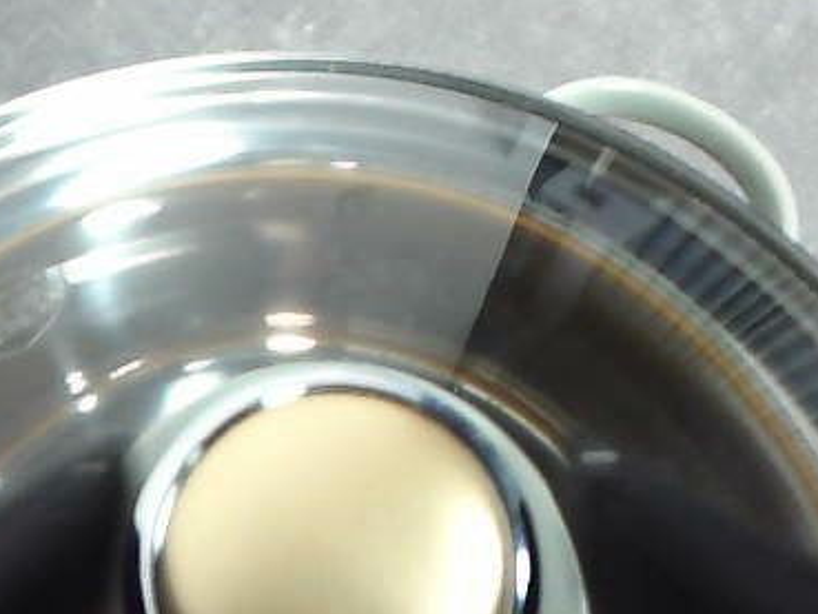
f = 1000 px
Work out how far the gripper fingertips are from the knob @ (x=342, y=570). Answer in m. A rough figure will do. approx. 0.02m
